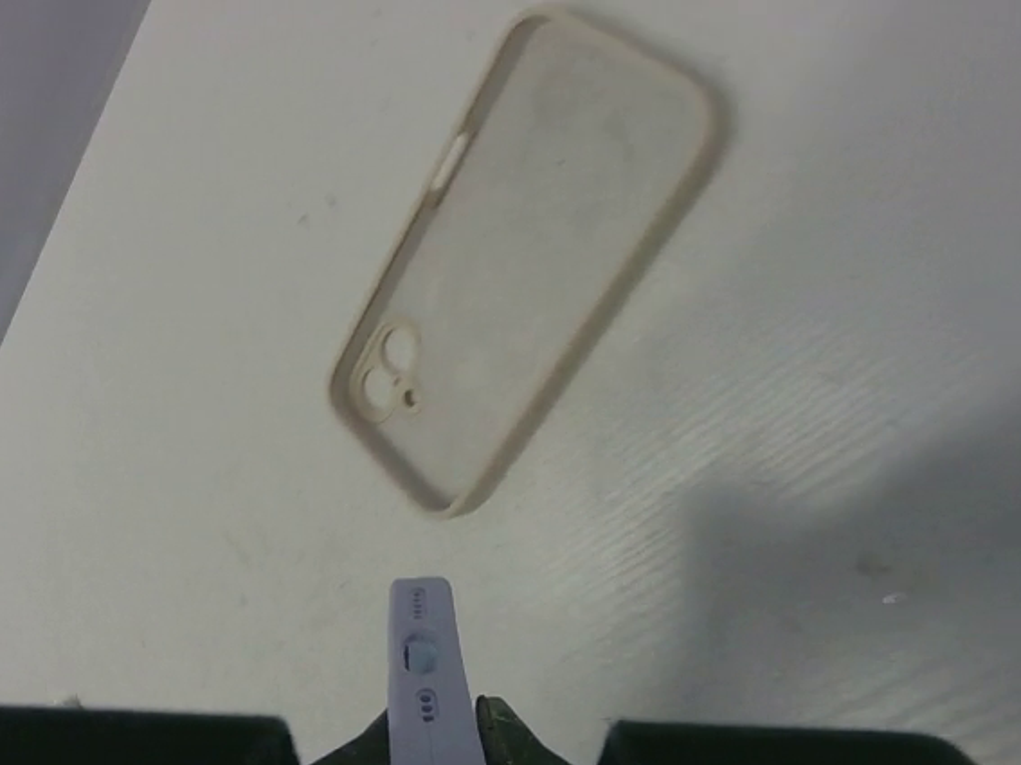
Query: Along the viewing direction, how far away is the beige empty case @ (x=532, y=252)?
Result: 20.0 cm
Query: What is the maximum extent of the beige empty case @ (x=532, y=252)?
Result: 15.0 cm
